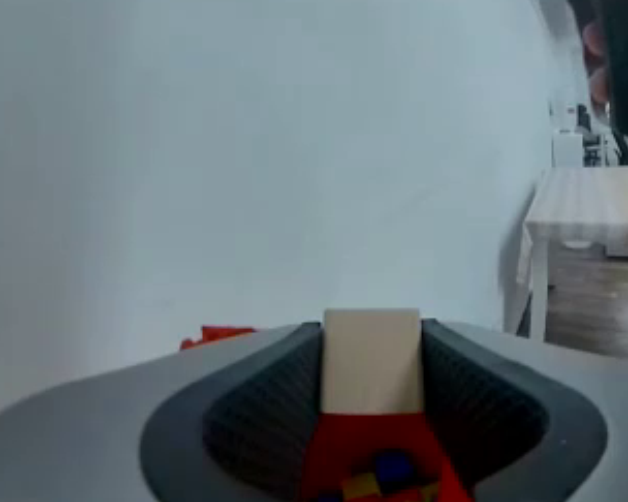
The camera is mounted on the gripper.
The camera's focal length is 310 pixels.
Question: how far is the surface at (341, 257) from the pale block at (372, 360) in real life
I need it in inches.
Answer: 12in

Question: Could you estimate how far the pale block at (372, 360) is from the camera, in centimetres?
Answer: 11cm

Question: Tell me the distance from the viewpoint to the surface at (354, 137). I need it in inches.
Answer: 16in

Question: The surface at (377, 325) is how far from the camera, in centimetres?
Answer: 11cm

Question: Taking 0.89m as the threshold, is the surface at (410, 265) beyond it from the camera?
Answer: no

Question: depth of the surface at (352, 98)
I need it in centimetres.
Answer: 39cm

